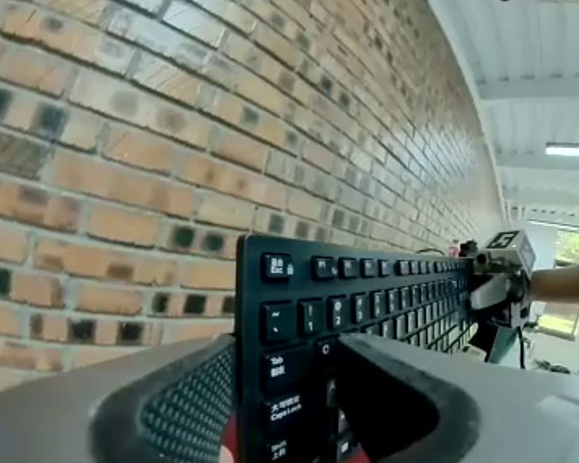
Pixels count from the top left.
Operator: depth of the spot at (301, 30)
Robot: Approx. 48.0 centimeters
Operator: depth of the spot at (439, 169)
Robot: Approx. 116.0 centimeters
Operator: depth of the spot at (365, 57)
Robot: Approx. 63.9 centimeters
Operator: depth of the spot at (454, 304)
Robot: Approx. 20.5 centimeters
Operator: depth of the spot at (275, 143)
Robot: Approx. 49.7 centimeters
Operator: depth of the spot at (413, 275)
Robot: Approx. 15.1 centimeters
